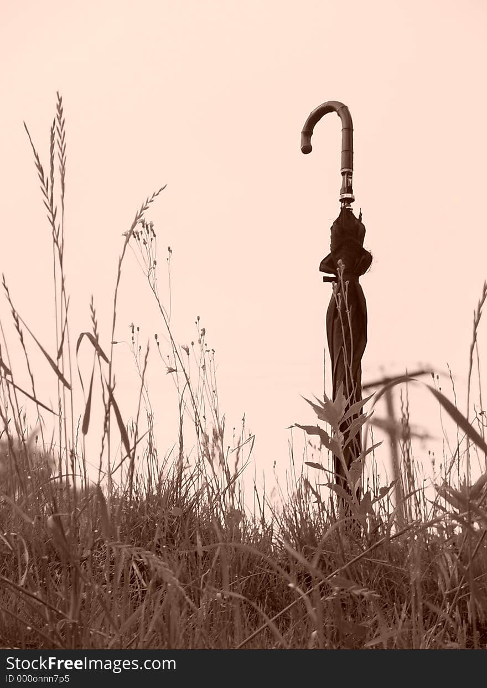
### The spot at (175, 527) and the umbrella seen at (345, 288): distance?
It comes to 0.54 m.

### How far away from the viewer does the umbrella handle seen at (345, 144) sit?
1.92 m.

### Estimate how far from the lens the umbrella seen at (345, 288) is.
The depth is 1.76 m.

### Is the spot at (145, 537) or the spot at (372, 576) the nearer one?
It's the spot at (372, 576).

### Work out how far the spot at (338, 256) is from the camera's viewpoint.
Maybe 1.87 m.

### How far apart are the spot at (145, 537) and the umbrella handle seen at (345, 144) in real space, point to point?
Approximately 0.89 m.

